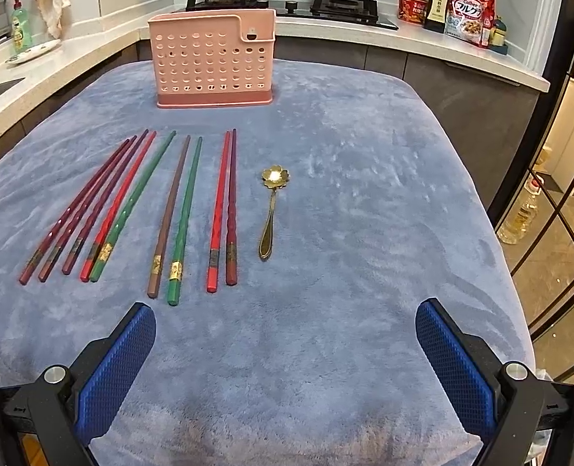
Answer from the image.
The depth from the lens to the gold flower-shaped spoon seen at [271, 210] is 31 cm.
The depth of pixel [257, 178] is 35 cm.
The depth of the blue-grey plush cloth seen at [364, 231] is 30 cm.
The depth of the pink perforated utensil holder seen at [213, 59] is 41 cm.
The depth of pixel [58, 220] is 28 cm.
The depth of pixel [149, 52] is 81 cm.
